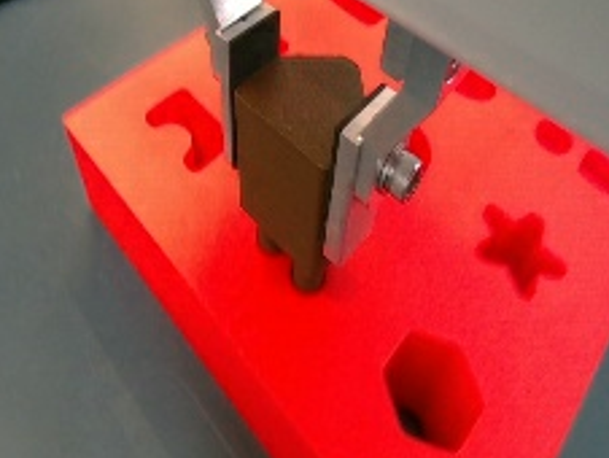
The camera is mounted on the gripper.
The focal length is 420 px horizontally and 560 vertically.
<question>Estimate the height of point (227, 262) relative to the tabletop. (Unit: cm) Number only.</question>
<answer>5.0</answer>
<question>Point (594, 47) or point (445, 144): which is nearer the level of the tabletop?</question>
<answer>point (445, 144)</answer>
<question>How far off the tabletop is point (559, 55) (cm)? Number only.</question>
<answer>15.7</answer>
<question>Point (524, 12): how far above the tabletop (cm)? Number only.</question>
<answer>15.9</answer>
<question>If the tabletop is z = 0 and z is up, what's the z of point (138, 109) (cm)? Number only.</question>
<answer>4.9</answer>
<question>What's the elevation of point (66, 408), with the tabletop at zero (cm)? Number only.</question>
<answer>0.0</answer>
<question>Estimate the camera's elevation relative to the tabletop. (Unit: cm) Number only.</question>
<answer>18.8</answer>
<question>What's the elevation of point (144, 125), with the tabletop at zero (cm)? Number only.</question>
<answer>4.9</answer>
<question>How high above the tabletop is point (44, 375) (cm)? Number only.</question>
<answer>0.0</answer>
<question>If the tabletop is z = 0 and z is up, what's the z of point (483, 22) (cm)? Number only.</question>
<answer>15.6</answer>
